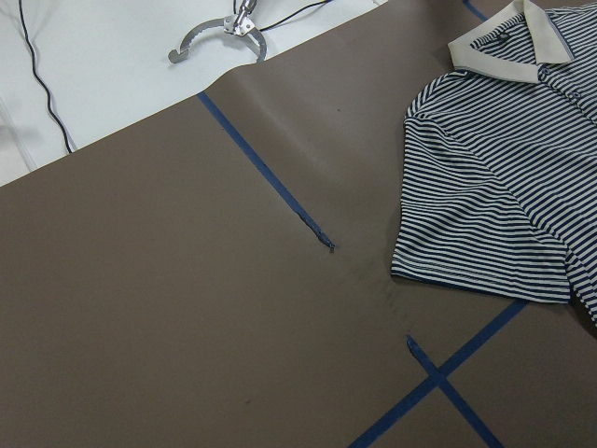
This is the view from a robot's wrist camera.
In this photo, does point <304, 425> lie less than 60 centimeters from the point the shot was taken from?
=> yes
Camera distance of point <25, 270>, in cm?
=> 40.8
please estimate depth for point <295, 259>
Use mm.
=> 424
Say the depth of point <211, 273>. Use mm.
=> 414
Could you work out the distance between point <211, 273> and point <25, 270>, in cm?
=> 17.4
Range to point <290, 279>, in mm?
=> 414
